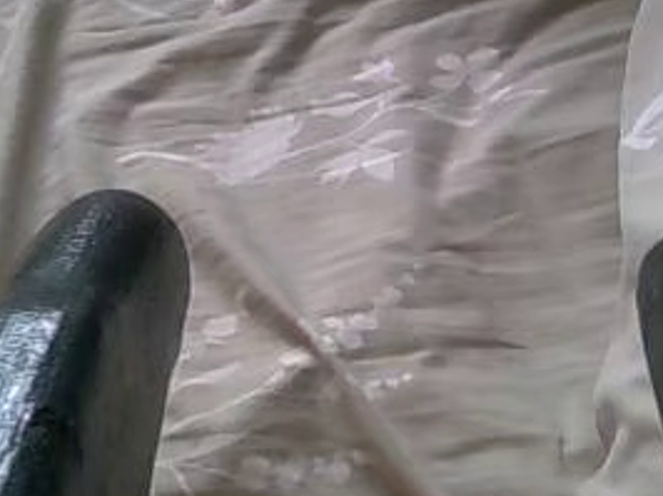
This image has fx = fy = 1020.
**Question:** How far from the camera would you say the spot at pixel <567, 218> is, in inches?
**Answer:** The z-distance from the camera to the spot at pixel <567, 218> is 20in.

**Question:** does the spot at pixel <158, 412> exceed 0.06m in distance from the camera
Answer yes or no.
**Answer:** yes

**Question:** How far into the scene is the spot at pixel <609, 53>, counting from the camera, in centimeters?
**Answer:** The spot at pixel <609, 53> lies at roughly 57cm from the camera.

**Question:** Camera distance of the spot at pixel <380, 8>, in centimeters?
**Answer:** The estimated depth of the spot at pixel <380, 8> from the camera is 63cm.

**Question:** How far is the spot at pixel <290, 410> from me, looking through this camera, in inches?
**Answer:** The distance between the lens and the spot at pixel <290, 410> is 17in.

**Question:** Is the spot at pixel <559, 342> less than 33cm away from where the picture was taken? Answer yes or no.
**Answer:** no

